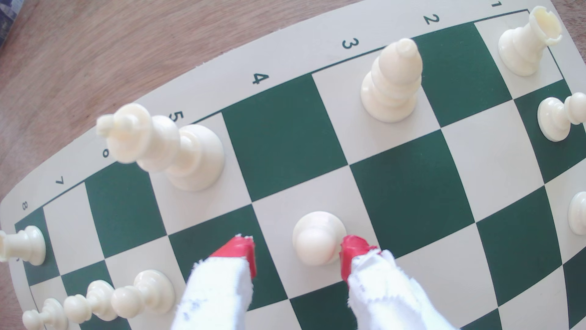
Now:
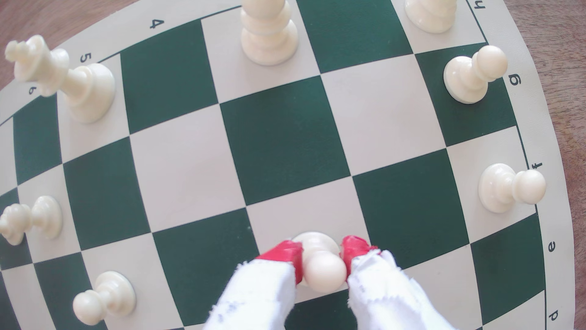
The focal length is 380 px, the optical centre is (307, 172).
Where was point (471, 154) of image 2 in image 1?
[562, 187]
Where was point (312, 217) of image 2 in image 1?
[444, 263]
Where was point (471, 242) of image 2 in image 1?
[563, 263]
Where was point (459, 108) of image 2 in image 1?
[550, 145]
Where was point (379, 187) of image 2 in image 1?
[497, 228]
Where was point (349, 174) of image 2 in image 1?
[473, 221]
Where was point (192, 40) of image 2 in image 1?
[306, 97]
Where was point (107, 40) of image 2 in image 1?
[201, 97]
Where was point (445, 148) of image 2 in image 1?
[543, 186]
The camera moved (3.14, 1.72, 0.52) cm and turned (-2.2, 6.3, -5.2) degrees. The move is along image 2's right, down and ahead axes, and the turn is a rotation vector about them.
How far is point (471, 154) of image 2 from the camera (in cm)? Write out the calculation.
Same point in image 1: (562, 187)
Lens distortion: too large to triangulate
Depth ≈ 13.0 cm
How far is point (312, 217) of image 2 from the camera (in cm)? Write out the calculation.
Same point in image 1: (444, 263)
Lens distortion: too large to triangulate
Depth ≈ 12.7 cm
